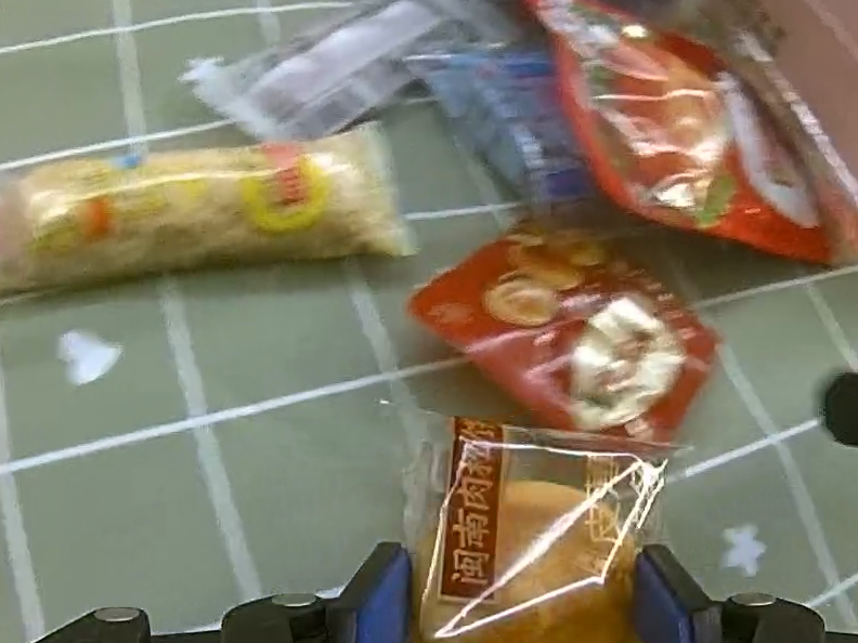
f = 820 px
Exceeds 89 millimeters in width: the red snack packet at (553, 315)? Yes or no? No.
please estimate depth for the red snack packet at (553, 315)
Report lengths in mm. A rough figure will do. Number only. 208
